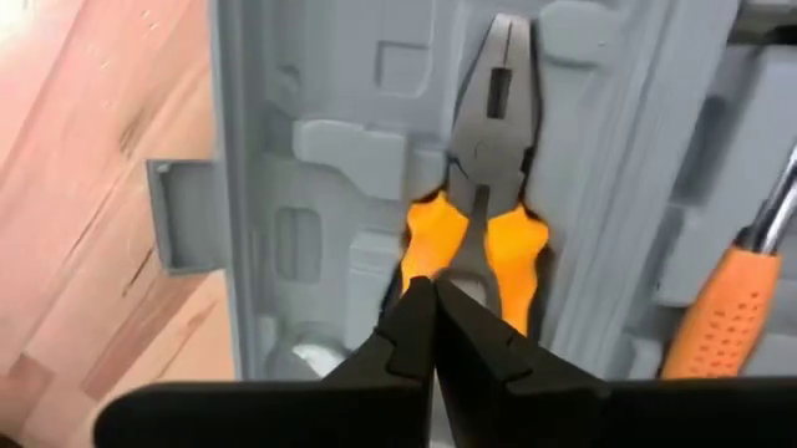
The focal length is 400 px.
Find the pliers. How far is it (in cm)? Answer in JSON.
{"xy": [496, 122], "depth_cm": 12.3}
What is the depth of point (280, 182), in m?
0.147
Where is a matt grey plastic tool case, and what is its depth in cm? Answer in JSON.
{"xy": [668, 136], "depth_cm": 11.7}
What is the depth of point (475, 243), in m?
0.134
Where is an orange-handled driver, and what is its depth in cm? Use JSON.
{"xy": [726, 315], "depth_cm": 13.5}
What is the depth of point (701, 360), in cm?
14.2
